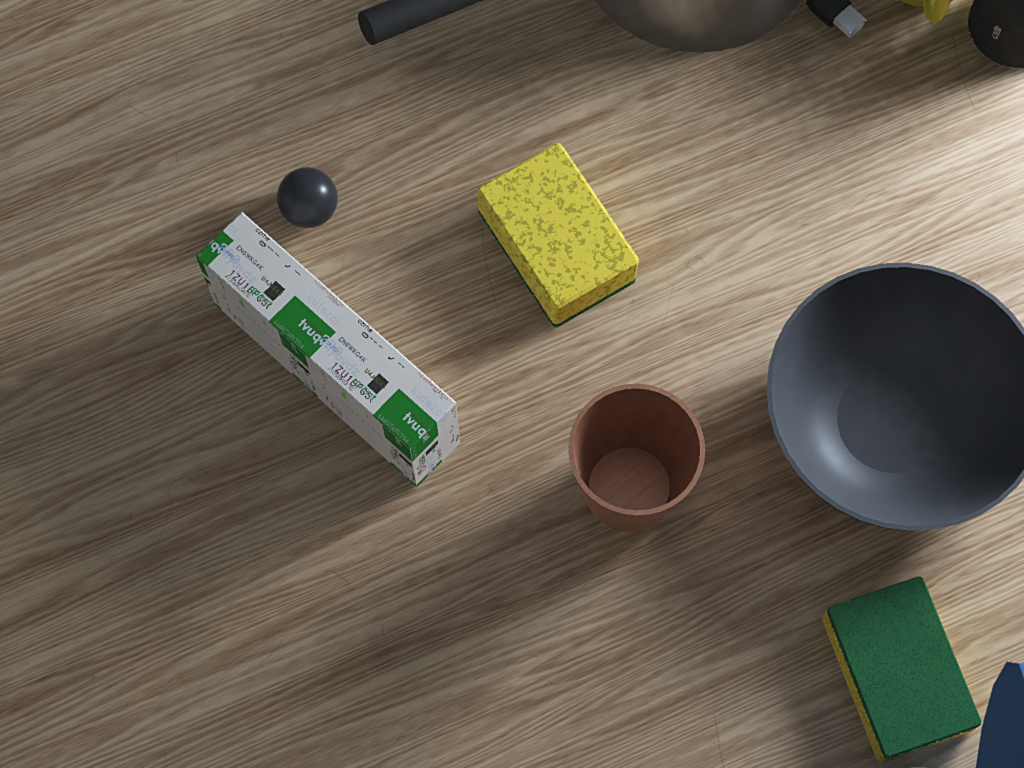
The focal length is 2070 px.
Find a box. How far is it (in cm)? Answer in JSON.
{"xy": [330, 349], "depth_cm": 124.5}
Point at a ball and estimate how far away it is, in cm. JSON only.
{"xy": [307, 197], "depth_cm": 132.8}
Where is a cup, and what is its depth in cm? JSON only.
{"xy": [635, 454], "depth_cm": 131.0}
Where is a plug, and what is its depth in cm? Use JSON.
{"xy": [837, 15], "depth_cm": 139.5}
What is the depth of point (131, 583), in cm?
129.0
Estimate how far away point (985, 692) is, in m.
1.267
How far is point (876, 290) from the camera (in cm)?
130.7
